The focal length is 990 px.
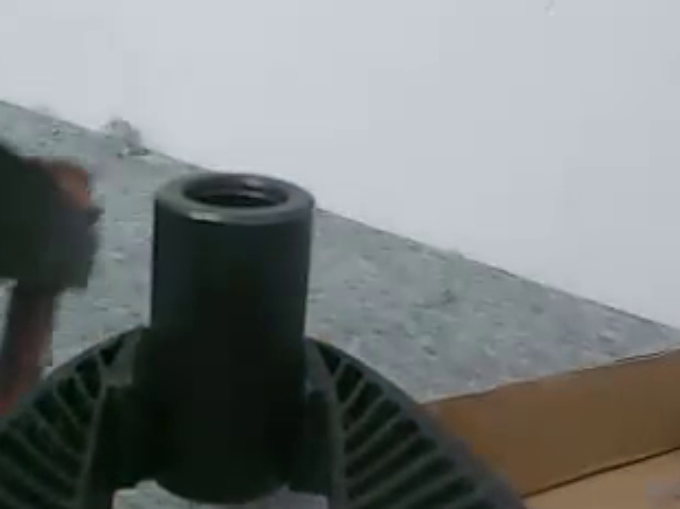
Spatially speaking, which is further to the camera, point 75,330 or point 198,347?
point 75,330

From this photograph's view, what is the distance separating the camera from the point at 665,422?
363 mm

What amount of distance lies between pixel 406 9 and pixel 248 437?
411 millimetres

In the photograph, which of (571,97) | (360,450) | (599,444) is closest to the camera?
(360,450)

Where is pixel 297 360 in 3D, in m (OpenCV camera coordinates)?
(-0.005, 0.013, 0.121)

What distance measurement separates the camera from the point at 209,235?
4.35 inches

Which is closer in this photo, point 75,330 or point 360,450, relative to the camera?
point 360,450

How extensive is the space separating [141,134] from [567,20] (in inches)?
10.65

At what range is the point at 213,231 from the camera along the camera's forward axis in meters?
0.11

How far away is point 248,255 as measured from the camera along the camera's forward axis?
0.365 feet

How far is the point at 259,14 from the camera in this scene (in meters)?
0.54

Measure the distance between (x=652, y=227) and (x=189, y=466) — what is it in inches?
15.66

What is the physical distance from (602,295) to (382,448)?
0.42 meters

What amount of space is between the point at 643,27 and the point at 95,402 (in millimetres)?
398

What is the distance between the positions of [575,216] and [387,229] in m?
0.10

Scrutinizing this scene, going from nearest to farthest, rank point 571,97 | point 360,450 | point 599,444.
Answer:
point 360,450
point 599,444
point 571,97

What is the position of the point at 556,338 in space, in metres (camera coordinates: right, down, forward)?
(0.096, 0.037, 0.463)

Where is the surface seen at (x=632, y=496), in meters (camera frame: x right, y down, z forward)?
(0.094, 0.078, 0.345)

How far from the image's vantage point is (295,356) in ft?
0.40

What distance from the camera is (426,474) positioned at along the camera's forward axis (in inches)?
3.98

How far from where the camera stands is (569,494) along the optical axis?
0.34 meters

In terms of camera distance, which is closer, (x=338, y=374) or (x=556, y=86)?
(x=338, y=374)

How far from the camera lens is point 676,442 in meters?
0.37
